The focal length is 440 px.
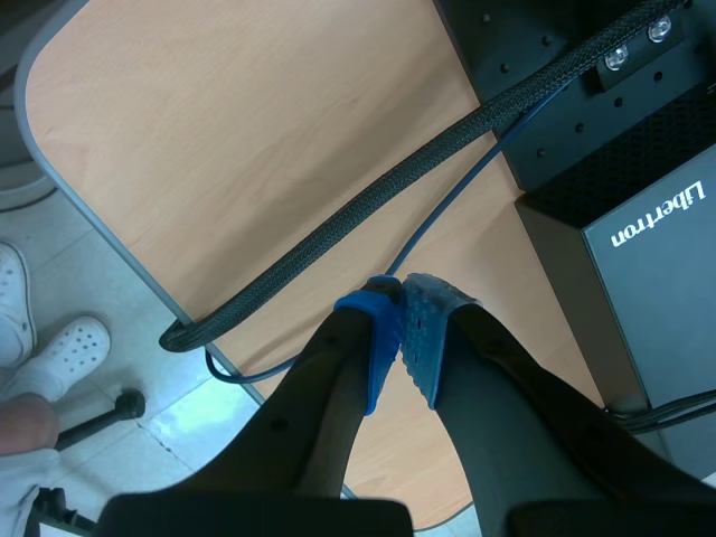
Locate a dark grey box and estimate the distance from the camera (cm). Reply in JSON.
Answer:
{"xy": [661, 313], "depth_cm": 26.7}

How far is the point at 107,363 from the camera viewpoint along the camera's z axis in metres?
0.979

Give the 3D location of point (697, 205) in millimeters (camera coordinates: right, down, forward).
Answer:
(187, -40, 242)

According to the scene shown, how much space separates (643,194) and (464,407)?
202 mm

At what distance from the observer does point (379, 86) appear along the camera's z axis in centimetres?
26.1

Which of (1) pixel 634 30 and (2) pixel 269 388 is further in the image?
(2) pixel 269 388

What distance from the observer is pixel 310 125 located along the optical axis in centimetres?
26.2

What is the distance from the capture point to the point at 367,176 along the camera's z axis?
278 millimetres

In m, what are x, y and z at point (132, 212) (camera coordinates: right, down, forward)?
(-0.137, -0.039, 0.262)

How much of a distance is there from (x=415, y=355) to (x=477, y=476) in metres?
0.036

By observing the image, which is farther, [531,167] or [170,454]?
[170,454]

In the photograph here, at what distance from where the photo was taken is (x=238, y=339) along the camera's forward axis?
302 millimetres

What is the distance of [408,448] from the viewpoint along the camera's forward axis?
0.363m

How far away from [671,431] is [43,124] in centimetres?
44.5

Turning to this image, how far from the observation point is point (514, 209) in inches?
12.00

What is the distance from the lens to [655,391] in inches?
11.50

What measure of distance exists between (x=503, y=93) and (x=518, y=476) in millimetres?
220

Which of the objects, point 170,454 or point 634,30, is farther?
point 170,454
